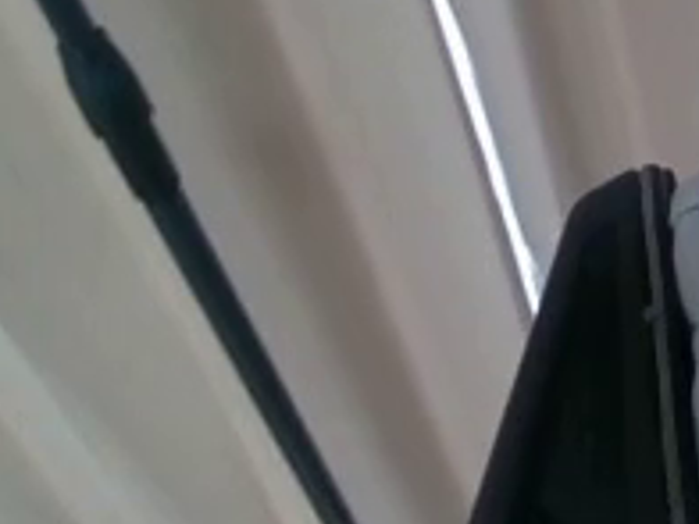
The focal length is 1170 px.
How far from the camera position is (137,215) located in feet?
3.07

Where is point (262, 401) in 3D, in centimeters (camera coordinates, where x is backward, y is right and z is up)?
(-76.2, -5.1, -8.6)

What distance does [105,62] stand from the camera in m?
0.60

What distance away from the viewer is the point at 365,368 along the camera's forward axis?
105.9cm

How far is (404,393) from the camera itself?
1092 millimetres

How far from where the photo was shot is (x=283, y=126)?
2.935ft

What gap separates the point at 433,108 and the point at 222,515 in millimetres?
548

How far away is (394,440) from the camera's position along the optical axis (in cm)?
111.7

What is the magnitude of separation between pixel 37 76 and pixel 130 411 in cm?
34.2

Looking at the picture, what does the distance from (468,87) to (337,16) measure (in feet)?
0.33

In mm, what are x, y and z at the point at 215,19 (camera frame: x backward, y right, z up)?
(-828, -86, 165)

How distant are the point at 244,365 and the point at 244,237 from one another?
0.683ft

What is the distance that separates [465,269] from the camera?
0.93 meters

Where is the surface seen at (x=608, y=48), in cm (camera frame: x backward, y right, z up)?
(-82.1, 18.5, 15.5)

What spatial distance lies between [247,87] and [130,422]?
1.200 ft

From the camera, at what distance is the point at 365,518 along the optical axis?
1.16 meters

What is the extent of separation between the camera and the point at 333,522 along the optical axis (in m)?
0.84

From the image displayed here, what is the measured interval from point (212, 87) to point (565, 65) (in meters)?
0.25
